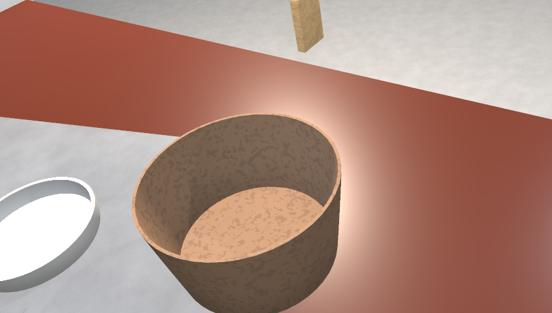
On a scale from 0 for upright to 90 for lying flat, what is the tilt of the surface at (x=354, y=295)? 90 deg.
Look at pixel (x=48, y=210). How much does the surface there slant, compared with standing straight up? 90 deg.
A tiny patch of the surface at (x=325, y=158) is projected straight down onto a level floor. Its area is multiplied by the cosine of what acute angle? 83 deg.
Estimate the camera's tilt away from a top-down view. 51 deg.
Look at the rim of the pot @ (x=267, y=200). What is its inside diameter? 14.7 cm.
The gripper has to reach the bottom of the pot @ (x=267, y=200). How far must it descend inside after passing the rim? 7.4 cm.
